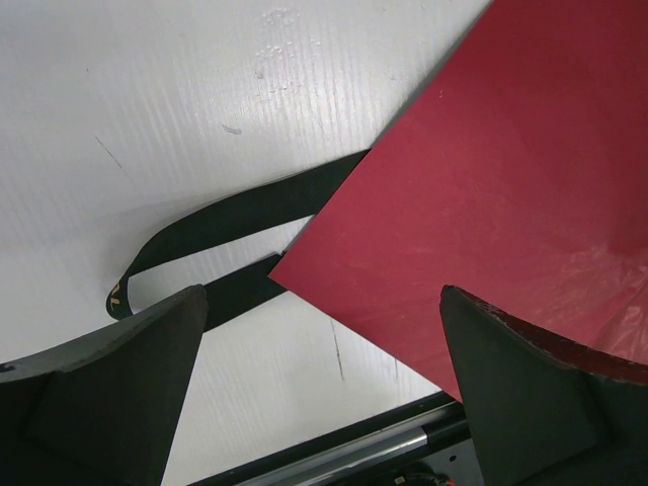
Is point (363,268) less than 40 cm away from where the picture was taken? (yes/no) yes
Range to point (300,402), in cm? 26.9 cm
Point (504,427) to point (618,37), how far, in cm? 26.4 cm
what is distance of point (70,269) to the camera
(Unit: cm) 19.8 cm
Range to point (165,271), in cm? 21.2 cm
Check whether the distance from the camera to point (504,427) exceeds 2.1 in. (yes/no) yes
